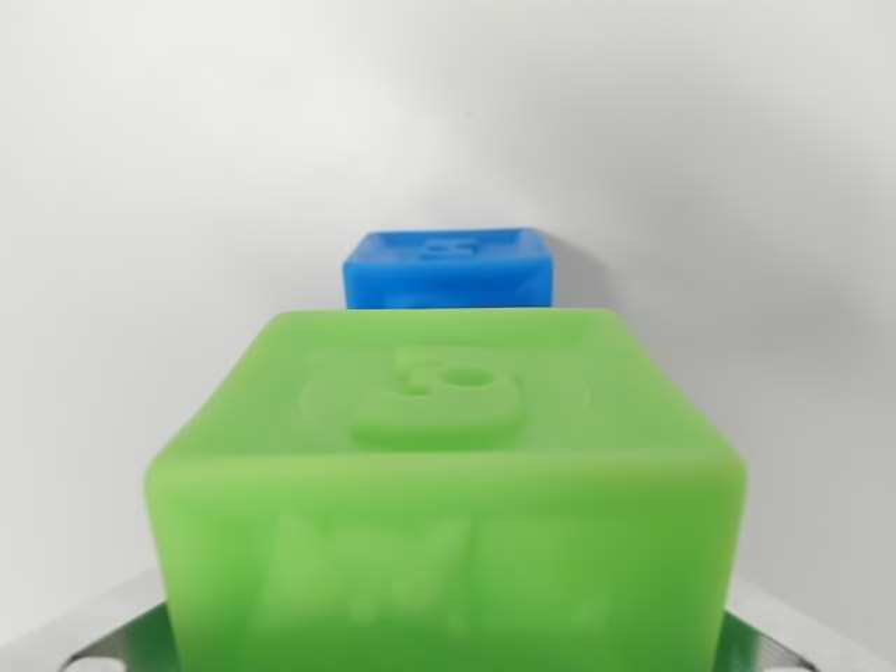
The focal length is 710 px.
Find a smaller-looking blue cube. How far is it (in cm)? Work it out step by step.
Location: (448, 269)
Opposite edges: (343, 271), (553, 267)
Size in the image = √((553 − 343)² + (271 − 267)²) = 210 px
True size ≈ 5.4 cm
Depth = focal length × true size / size in the image = 710 × 5.4 / 210 = 18.3 cm
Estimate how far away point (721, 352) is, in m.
0.238
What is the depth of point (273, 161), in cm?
22.1
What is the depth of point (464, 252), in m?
0.193
